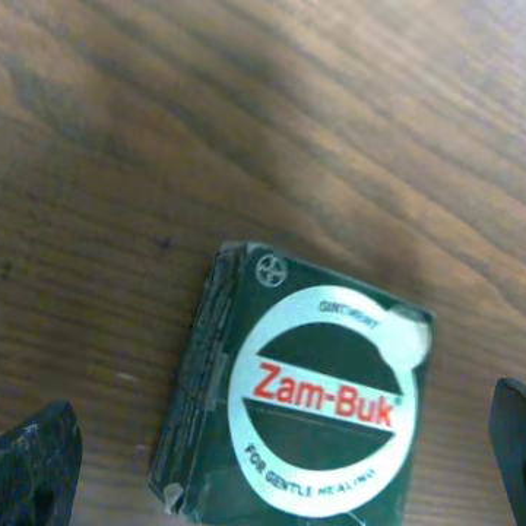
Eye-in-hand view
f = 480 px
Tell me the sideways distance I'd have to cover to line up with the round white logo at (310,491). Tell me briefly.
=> Should be 0.4 inches to the right.
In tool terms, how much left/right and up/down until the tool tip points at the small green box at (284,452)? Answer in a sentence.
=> That's 0.1 inches to the right and 0.5 inches down.
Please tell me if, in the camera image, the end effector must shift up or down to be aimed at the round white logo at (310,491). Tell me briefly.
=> Down from the camera's view.
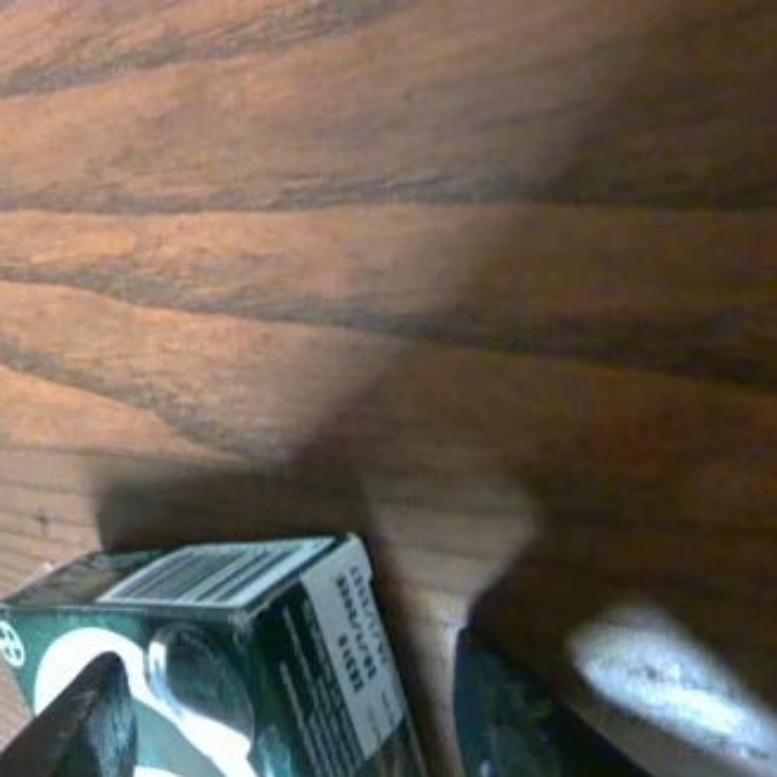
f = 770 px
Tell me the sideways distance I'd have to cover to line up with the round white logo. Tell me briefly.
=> Should be 1.7 inches to the left.
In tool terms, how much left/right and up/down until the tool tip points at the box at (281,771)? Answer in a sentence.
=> That's 0.0 inches to the right and 0.2 inches down.
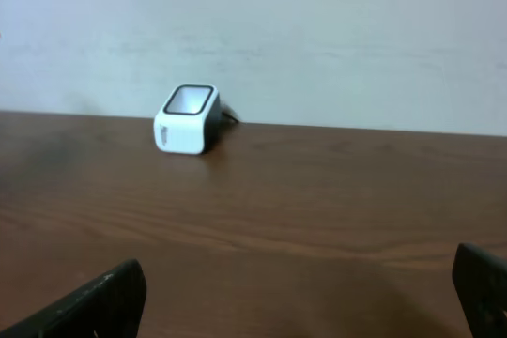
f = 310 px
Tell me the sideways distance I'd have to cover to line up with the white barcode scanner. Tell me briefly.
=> Should be 6.5 inches to the left.
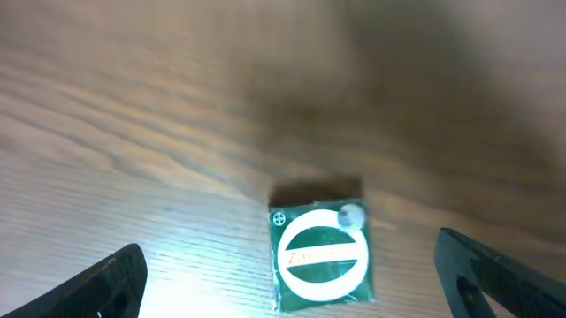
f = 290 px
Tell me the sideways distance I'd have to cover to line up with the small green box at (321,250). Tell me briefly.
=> Should be 1.0 inches to the right.
